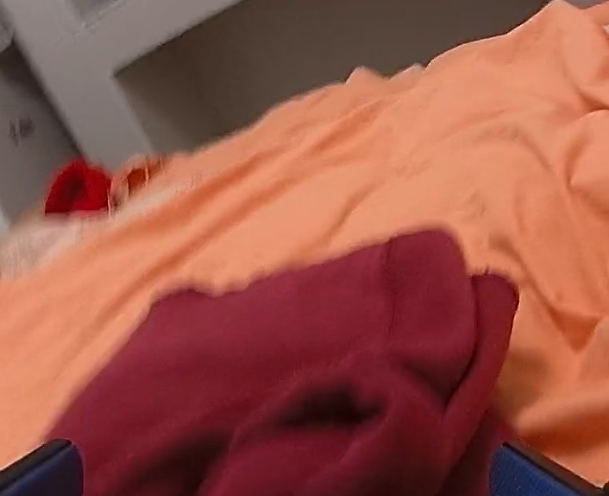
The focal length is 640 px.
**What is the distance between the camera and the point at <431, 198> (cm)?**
42.3

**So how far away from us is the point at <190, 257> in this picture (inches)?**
22.5

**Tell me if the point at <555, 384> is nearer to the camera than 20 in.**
yes

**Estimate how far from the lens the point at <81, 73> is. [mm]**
2116

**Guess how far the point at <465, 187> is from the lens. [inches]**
15.8

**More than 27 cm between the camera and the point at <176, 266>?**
yes

